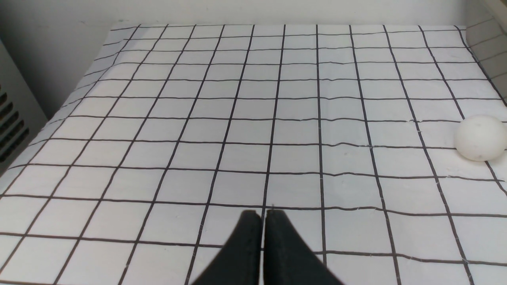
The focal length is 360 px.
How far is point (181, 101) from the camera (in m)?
0.391
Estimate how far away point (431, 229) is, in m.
0.256
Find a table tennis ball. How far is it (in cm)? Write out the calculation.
Pixel: (481, 132)
Endpoints: (480, 115), (480, 160)
Span in pixels = 160 - 115 = 45 px
True span ~ 4.0 cm
Depth = focal length * true span / span in pixels = 360 * 4.0 / 45 = 32.0 cm
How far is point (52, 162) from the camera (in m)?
0.329
